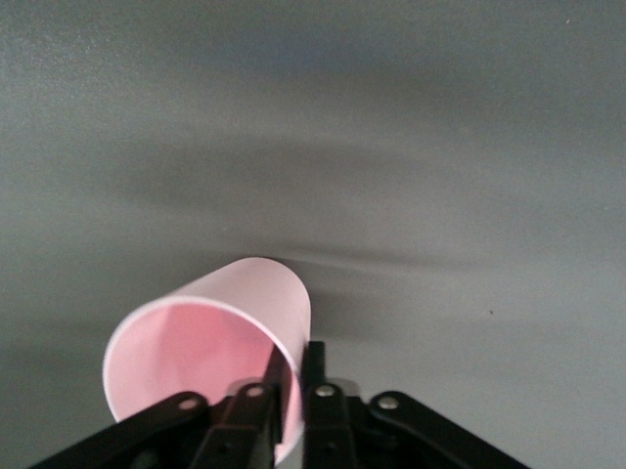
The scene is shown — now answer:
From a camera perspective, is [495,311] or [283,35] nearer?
[283,35]

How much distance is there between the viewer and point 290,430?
143mm

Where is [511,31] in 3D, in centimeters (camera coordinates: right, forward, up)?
(9.3, 17.9, 9.8)

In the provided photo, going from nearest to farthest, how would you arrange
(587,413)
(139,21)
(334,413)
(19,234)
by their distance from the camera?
(334,413) → (139,21) → (19,234) → (587,413)

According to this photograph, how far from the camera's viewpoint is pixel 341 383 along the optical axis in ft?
0.775

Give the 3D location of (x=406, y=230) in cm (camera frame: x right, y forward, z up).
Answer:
(5.0, 20.7, 0.3)

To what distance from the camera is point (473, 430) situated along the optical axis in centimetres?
24.4

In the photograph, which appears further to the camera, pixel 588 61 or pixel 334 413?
pixel 588 61

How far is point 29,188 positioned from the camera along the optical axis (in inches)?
8.07

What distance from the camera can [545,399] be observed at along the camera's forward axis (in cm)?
23.7

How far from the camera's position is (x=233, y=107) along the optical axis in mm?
191

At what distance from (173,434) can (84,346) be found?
0.553 ft

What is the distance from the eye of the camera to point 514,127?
19.1 cm

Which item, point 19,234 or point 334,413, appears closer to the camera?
point 334,413

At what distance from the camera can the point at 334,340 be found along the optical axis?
22.8 centimetres

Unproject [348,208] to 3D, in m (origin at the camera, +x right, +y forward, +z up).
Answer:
(0.018, 0.205, 0.015)

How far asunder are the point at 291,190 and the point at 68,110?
12.2 cm

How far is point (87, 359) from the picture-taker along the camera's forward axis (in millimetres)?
236

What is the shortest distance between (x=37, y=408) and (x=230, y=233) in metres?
0.183

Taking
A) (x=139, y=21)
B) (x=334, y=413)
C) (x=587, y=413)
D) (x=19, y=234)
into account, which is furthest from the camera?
(x=587, y=413)

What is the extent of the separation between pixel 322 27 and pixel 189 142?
0.286ft

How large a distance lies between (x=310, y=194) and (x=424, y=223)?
0.064 meters

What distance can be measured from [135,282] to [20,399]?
12.2 cm
